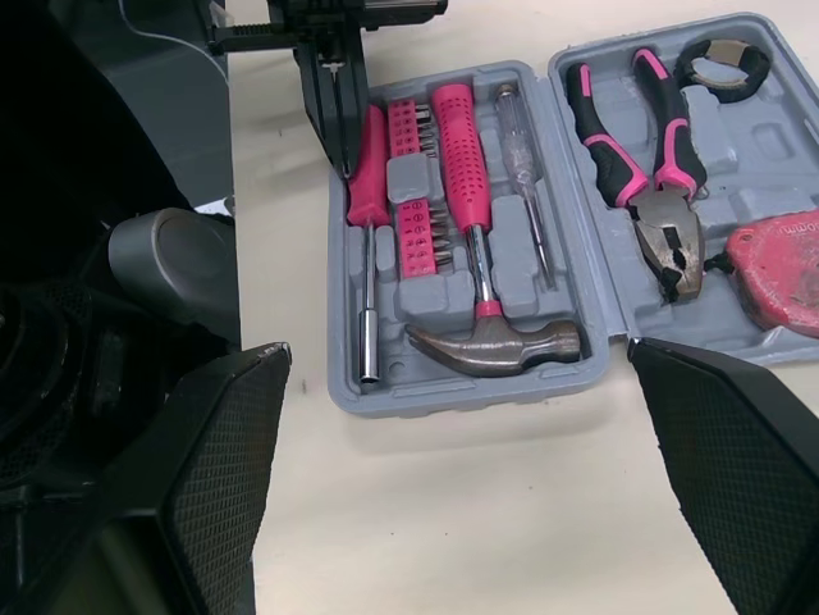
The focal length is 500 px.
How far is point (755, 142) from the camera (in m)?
0.254
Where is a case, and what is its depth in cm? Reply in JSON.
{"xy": [758, 147], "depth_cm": 25.2}
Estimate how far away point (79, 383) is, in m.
0.271
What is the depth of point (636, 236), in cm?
23.2
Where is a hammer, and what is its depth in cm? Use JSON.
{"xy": [495, 351], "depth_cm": 22.5}
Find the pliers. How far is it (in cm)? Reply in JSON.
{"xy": [667, 224], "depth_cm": 22.7}
